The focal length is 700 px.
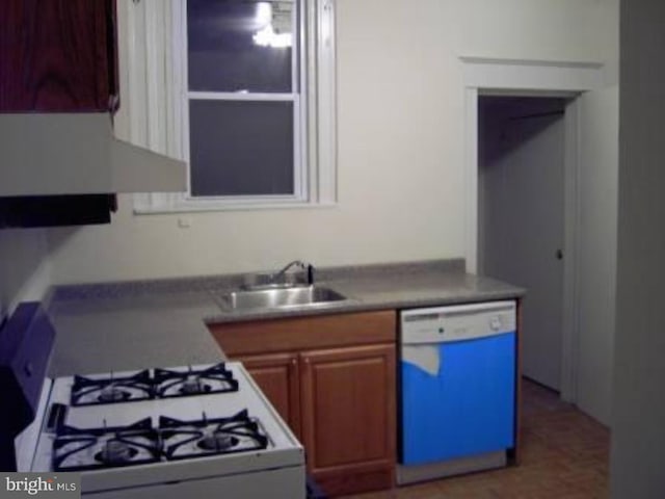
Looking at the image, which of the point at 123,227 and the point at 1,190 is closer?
the point at 1,190

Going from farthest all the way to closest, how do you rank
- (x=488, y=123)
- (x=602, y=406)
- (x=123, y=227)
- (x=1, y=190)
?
(x=488, y=123), (x=602, y=406), (x=123, y=227), (x=1, y=190)

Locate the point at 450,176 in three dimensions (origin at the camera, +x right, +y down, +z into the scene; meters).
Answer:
(0.66, -0.41, 3.92)

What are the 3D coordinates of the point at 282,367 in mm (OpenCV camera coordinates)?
(-219, 513, 3045)

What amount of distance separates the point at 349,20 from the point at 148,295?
1742 millimetres

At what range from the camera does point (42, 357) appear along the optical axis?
5.68ft

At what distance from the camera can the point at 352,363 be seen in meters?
3.15

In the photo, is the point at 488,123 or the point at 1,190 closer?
the point at 1,190

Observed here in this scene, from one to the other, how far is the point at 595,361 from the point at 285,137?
7.27 feet

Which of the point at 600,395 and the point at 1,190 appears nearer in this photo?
the point at 1,190

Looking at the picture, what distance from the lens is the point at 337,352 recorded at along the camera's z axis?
312cm

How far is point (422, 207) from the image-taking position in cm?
388

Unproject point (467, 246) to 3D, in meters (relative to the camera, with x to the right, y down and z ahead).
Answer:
(0.77, -0.01, 3.98)

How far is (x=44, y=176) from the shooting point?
110cm

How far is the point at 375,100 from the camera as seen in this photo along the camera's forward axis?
3.73 meters

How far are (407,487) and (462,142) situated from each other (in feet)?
6.12

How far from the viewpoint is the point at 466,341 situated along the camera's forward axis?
3.27 meters

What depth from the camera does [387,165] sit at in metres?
3.79

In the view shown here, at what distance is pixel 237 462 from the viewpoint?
1.44 metres

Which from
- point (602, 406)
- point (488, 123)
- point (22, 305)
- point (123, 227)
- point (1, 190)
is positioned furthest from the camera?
point (488, 123)

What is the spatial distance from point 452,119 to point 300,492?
2789mm

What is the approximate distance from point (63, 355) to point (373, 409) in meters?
1.45

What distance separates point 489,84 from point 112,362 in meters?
2.67
